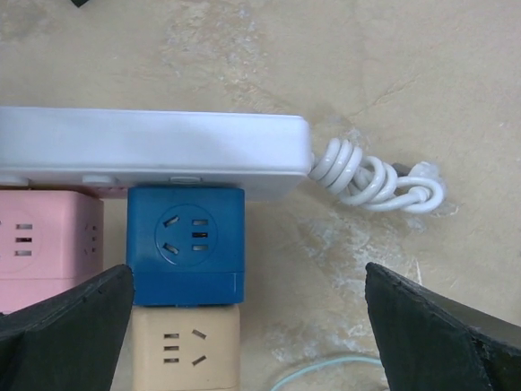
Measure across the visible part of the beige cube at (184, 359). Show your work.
True size: about 5.4 cm
Edges: (133, 360), (239, 359)
Apparent size = sqrt((239 - 133)^2 + (360 - 359)^2) = 106 px
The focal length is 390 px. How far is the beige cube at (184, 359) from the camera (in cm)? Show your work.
Depth = focal length * true size / apparent size = 390 * 5.4 / 106 = 19.9 cm
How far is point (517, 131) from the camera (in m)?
0.279
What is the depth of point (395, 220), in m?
0.284
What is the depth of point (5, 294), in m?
0.182
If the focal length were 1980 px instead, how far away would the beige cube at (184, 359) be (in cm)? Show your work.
Depth = focal length * true size / apparent size = 1980 * 5.4 / 106 = 100.9 cm
